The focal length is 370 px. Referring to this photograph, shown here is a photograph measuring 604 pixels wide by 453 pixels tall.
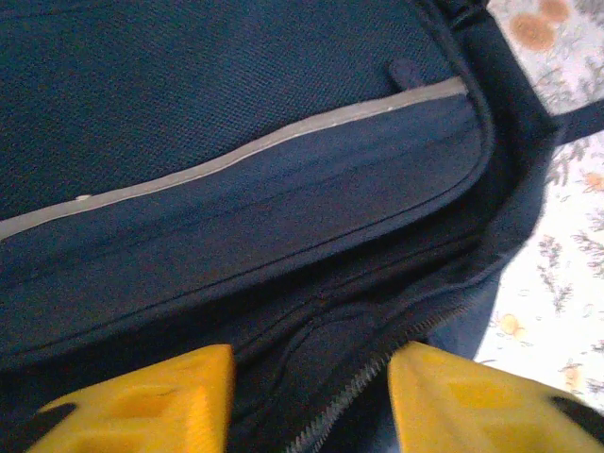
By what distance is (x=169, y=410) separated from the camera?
6.4cm

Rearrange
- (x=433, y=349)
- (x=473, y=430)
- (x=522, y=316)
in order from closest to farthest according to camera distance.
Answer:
(x=473, y=430) < (x=433, y=349) < (x=522, y=316)

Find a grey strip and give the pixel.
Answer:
(236, 156)

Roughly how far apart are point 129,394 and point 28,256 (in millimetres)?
79

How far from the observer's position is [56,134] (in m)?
0.15

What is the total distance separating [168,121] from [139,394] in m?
0.11

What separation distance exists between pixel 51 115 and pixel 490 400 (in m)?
0.18

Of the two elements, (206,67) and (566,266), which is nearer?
(206,67)

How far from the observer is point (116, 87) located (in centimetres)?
15.6

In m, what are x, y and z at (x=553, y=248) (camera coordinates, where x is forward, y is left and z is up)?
(0.250, -0.171, -0.015)

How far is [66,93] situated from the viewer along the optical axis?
153 millimetres

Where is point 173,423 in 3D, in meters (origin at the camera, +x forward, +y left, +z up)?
(0.060, 0.022, -0.032)

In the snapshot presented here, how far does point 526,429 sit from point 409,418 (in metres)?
0.03

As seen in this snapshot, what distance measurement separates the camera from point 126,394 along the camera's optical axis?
2.78 inches

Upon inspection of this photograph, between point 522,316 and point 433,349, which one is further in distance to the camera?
point 522,316

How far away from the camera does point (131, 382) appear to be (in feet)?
0.24

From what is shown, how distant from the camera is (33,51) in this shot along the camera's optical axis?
0.515 ft

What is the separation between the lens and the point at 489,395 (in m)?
0.07

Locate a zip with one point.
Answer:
(363, 382)
